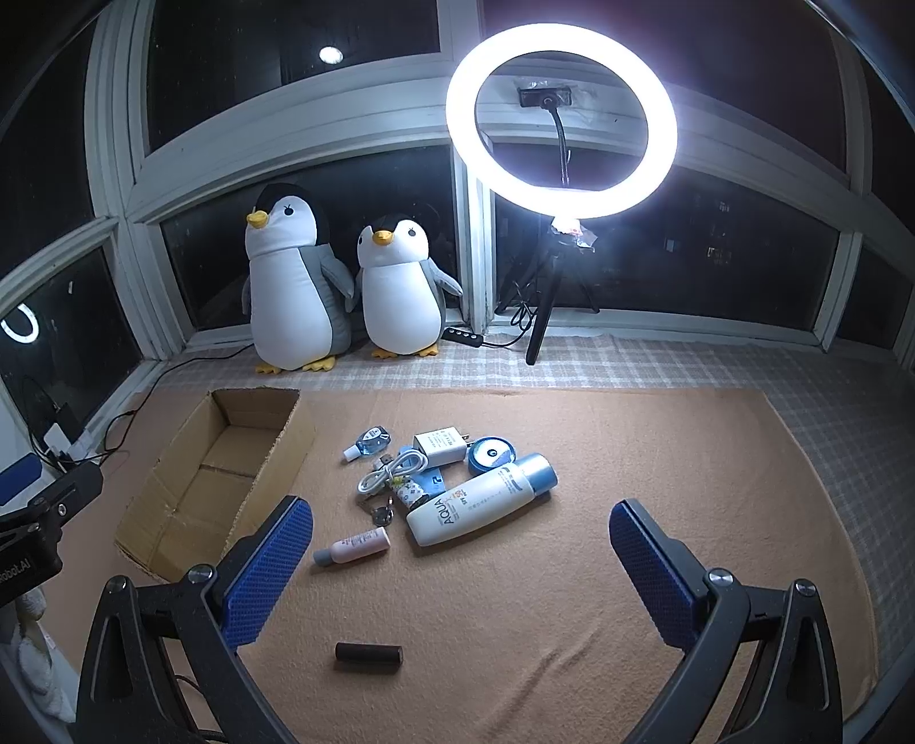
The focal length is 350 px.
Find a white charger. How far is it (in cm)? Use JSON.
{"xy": [440, 447], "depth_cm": 35.9}
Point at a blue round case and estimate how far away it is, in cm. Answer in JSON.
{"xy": [491, 454], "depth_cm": 36.6}
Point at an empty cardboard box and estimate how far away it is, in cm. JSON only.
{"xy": [166, 515], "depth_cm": 29.9}
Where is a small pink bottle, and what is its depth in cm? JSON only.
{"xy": [355, 544], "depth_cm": 28.3}
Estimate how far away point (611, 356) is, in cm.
52.3
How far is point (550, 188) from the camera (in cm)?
37.4
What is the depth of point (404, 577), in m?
0.28
